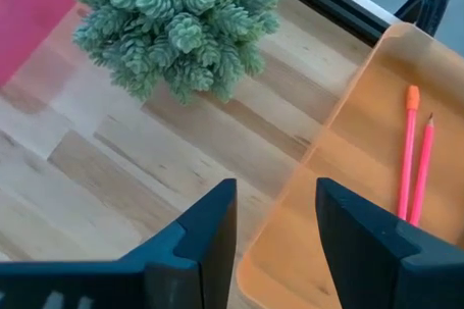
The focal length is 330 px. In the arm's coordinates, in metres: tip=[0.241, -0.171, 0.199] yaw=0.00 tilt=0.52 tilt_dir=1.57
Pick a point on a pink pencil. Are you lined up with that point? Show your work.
Pink pencil: pixel (424, 158)
Spot straight below the gripper: (259, 189)
Error right in the picture ≈ 0.160 m
Error up in the picture ≈ 0.030 m
Picture right, in the arm's axes = (cos(yaw), sin(yaw)) = (cos(0.00), sin(0.00)) = (1.000, 0.000)
Picture up, in the arm's axes = (-sin(yaw), cos(yaw)) = (0.000, 1.000)
Move = error right * picture right + error up * picture up = 0.160 * (1.000, 0.000) + 0.030 * (0.000, 1.000) = (0.160, 0.030) m
Goal = tip + move = (0.241, -0.171) + (0.160, 0.030) = (0.401, -0.141) m
Length of the move = sqrt(0.160^2 + 0.030^2) = 0.163 m
Lined up (within 0.02 m)? 0.163 >= 0.02, so no
